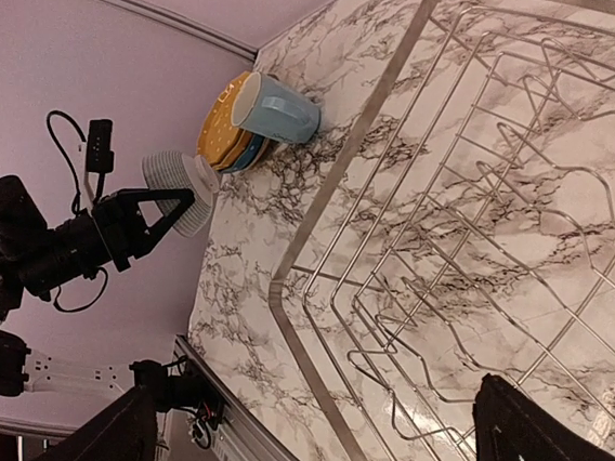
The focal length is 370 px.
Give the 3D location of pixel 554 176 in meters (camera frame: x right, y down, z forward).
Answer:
(0.191, -0.040, 0.242)

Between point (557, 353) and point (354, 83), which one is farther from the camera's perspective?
point (354, 83)

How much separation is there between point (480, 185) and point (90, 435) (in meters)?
0.318

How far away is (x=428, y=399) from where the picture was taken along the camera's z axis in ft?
0.960

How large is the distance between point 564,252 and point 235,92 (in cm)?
62.5

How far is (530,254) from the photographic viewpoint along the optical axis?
250 millimetres

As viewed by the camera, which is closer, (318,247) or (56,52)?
(318,247)

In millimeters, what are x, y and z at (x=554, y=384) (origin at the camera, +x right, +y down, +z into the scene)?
(175, 110, 209)

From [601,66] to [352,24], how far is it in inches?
15.52

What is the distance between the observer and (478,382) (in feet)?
0.853

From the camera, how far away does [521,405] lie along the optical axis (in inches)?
2.86

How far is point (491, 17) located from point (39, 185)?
0.830 meters

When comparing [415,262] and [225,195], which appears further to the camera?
[225,195]

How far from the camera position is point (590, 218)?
21.4cm

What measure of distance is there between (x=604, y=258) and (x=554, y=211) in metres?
0.054

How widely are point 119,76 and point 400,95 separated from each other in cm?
65.0

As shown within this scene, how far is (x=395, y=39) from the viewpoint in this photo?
1.400 ft

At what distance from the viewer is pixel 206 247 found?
2.782ft

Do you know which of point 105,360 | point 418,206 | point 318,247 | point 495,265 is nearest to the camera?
point 495,265

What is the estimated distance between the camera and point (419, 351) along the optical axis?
0.314m

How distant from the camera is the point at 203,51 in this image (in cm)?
83.0

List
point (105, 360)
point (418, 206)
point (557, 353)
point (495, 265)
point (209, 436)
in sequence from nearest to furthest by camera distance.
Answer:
point (557, 353), point (495, 265), point (418, 206), point (209, 436), point (105, 360)

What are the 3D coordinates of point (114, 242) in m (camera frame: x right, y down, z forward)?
(-0.182, 0.013, 0.320)
